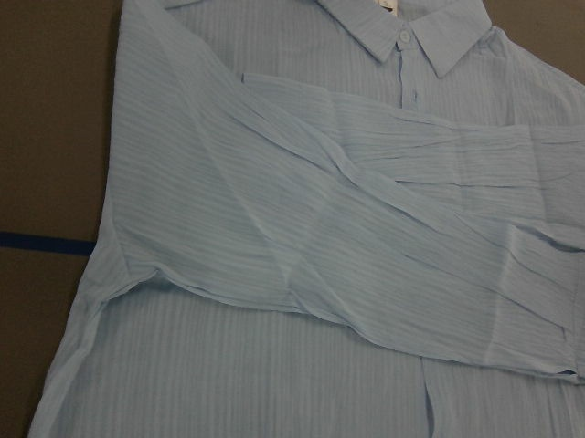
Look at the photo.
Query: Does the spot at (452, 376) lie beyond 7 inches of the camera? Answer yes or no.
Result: yes
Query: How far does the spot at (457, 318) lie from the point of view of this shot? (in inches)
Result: roughly 13.5 inches
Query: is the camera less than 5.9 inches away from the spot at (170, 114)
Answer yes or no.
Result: no
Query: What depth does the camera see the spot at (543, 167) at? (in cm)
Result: roughly 42.0 centimeters
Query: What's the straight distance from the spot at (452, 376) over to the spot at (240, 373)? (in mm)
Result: roughly 165 millimeters
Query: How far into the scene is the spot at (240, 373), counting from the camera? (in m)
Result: roughly 0.285 meters
